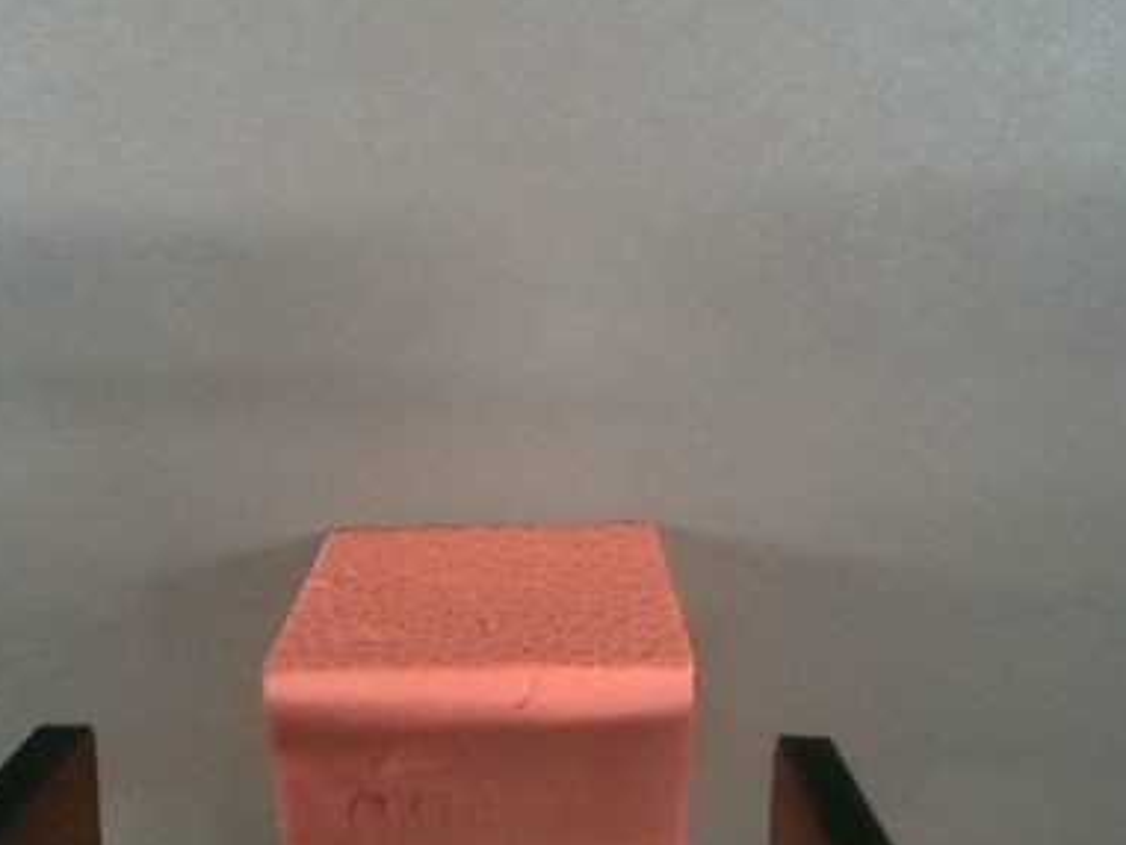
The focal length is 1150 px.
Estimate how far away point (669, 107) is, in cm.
19.3
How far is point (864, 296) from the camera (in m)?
0.198
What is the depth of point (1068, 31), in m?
0.188
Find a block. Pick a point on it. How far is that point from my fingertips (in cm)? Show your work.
Where the fingertips would meet: pixel (436, 800), depth ≈ 16.4 cm
Block: pixel (477, 686), depth ≈ 15.4 cm
Ahead = object depth − fingertip depth = 15.4 − 16.4 = -1.0 cm
Right of the fingertips ≈ 0.6 cm
Down from the fingertips ≈ -1.9 cm
Total distance = √(ahead² + right² + down²) = √((-1.0)² + 0.6² + (-1.9)²) = 2.2 cm
